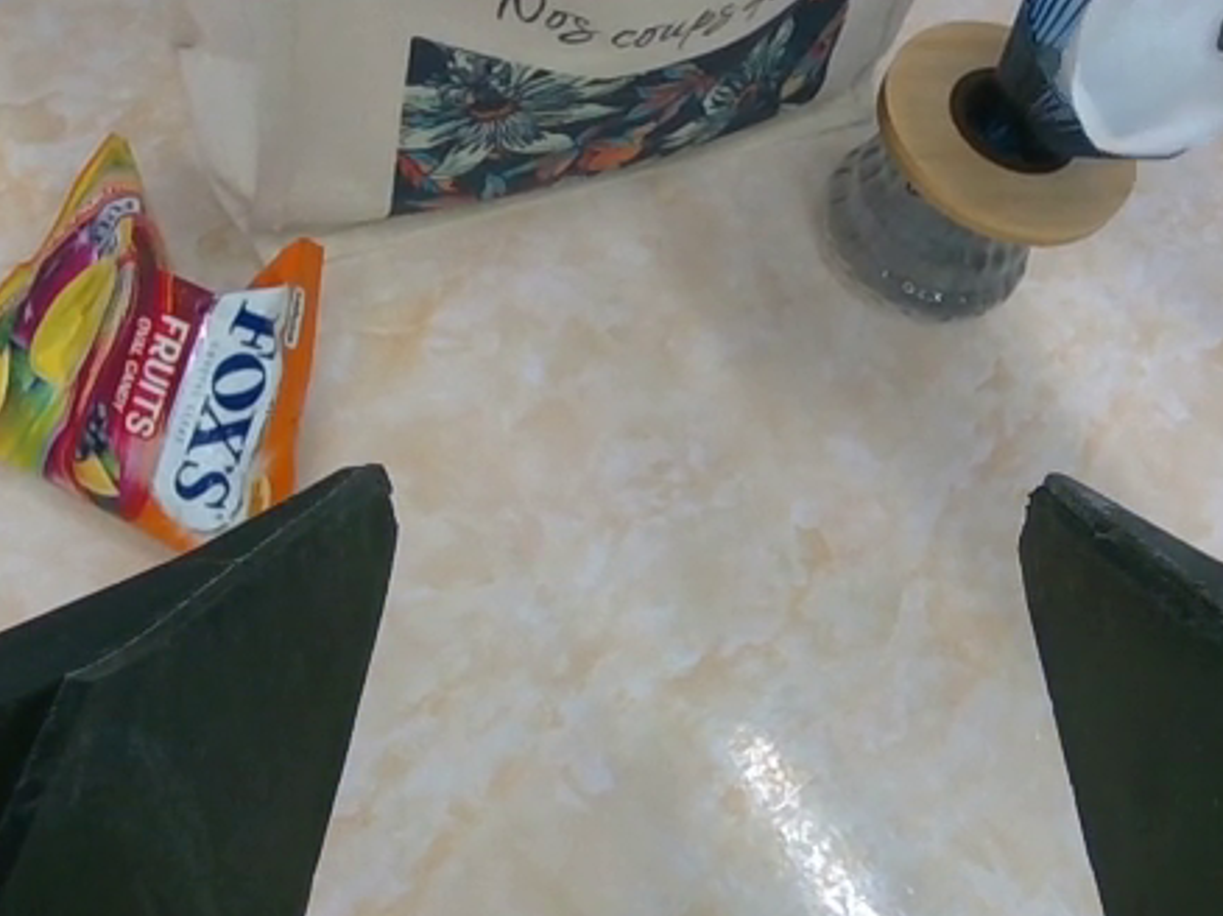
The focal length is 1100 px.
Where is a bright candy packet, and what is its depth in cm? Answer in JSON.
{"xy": [121, 361], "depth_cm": 38.4}
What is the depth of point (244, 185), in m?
0.453
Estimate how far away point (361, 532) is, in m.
0.137
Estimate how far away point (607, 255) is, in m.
0.529
